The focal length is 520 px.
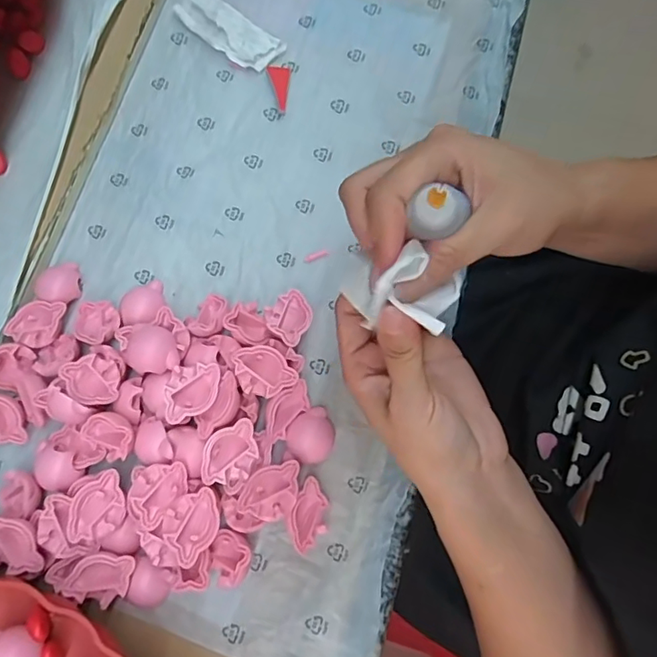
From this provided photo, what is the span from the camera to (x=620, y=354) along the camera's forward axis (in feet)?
1.044

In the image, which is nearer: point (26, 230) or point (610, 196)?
point (610, 196)

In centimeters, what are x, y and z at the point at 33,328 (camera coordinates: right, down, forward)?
(-18.1, 0.0, 30.4)

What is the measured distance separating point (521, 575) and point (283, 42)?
35.6 centimetres

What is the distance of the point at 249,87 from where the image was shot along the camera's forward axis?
35.1cm

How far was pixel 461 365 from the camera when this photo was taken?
279mm

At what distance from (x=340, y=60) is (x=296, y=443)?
260 mm

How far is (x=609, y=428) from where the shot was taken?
30.5 centimetres

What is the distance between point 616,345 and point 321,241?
0.614ft

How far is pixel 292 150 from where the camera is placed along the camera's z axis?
34.3cm

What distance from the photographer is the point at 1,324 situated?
30.1 cm

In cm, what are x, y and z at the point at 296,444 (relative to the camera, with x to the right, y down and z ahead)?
(-1.9, 6.6, 29.4)

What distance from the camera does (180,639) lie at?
28.5 cm

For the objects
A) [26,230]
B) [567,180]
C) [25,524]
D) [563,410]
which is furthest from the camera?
[563,410]

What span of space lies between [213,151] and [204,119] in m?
0.026

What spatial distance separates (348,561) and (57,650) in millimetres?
163

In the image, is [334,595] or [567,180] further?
[334,595]

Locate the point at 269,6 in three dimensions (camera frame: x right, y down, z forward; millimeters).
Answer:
(-43, -231, 364)

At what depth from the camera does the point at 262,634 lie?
28.1cm

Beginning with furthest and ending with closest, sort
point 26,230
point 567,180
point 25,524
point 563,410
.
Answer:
point 563,410
point 26,230
point 25,524
point 567,180

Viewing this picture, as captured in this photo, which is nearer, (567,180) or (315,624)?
(567,180)

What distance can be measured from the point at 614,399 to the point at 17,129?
41.0cm

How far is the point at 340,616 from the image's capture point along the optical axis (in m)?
0.287
